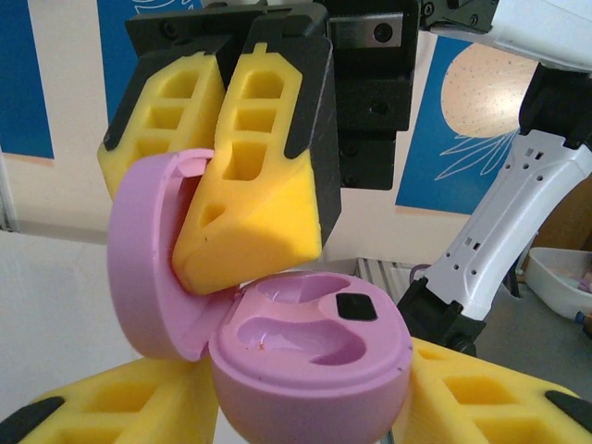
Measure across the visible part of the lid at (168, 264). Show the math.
True span: about 3.7 cm
Endpoints: (149, 156), (186, 359)
Span in the image = sqrt((186 - 149)^2 + (359 - 156)^2) = 206 px
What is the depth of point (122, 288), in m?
0.054
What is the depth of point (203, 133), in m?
0.096
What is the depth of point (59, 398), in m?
0.061
